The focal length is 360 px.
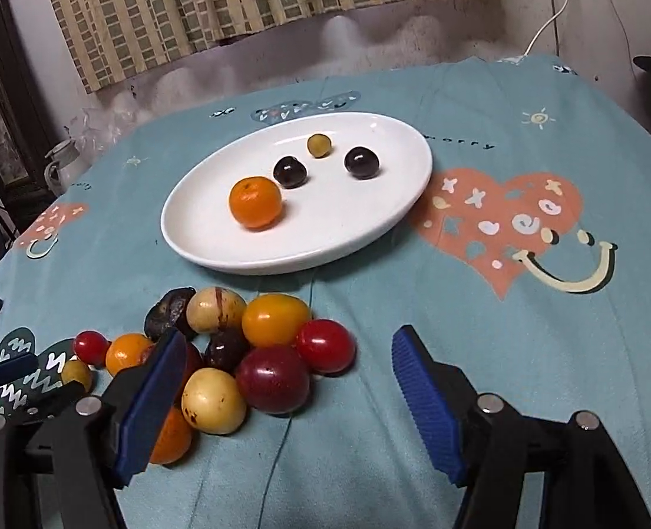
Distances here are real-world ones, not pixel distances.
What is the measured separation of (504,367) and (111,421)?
0.181m

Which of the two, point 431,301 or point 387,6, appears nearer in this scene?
point 431,301

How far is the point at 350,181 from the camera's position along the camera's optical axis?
1.104ft

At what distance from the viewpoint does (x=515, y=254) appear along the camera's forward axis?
223mm

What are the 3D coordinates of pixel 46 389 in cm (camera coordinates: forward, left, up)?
(22.3, 22.8, -11.1)

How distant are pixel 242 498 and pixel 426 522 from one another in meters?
0.091

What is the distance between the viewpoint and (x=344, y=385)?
0.193 metres

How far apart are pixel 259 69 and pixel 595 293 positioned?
1143 mm

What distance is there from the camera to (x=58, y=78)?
1095 mm

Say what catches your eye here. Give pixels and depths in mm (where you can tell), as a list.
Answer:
- small yellow-green fruit (319, 145): 375 mm
- white oval plate (356, 220)

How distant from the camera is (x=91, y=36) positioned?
0.926m

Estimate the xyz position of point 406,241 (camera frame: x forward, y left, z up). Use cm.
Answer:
(26.6, -6.1, 1.6)

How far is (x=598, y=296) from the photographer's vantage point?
0.180 m

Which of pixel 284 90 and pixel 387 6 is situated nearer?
pixel 284 90

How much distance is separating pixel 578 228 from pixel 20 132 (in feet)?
5.763

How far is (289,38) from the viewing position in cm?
95.2

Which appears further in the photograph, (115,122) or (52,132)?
(52,132)

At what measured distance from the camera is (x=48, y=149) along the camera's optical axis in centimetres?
118.6
